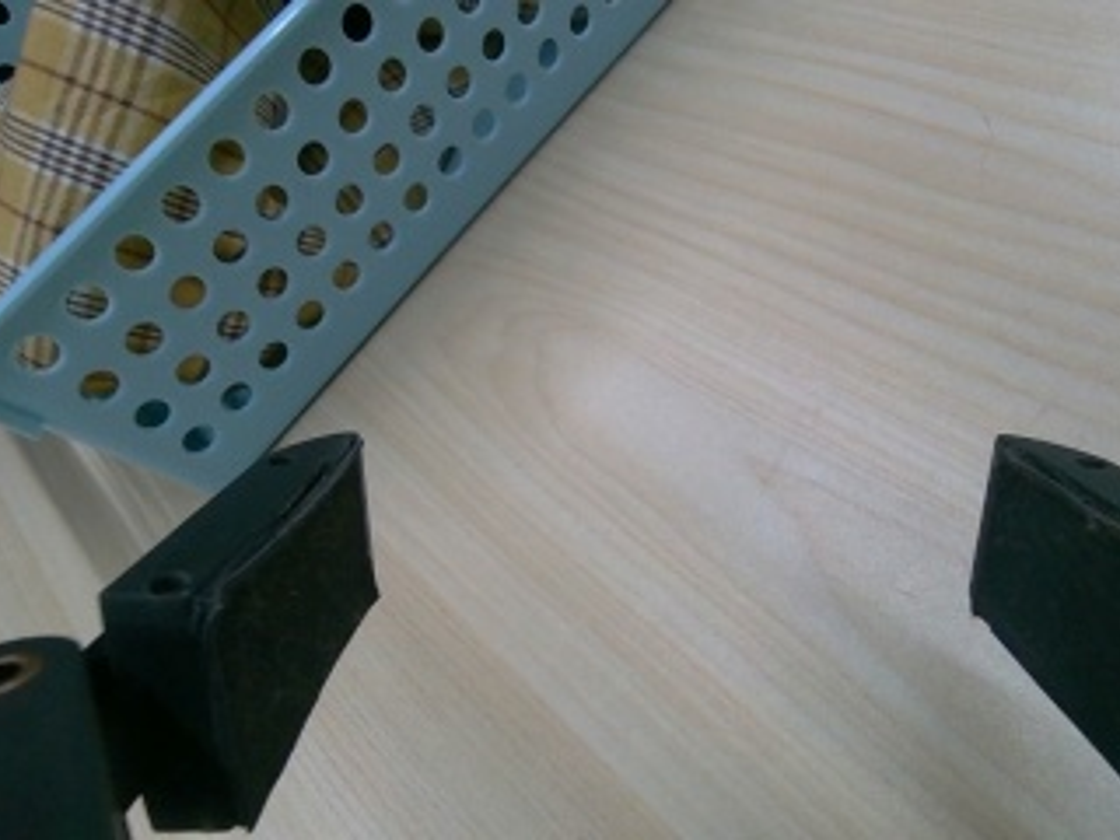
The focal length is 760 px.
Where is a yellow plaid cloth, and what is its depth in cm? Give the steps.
Position in the image: (120, 57)
Endpoints: (22, 50), (131, 158)
Apparent size = √((131 − 22)² + (158 − 50)²) = 153 px
Physical size ≈ 3.4 cm
Distance = focal length × physical size / apparent size = 760 × 3.4 / 153 = 16.9 cm
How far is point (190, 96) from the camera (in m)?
0.170
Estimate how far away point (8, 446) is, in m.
0.272
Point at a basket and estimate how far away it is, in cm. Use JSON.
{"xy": [456, 78], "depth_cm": 21.1}
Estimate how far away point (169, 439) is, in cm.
19.8
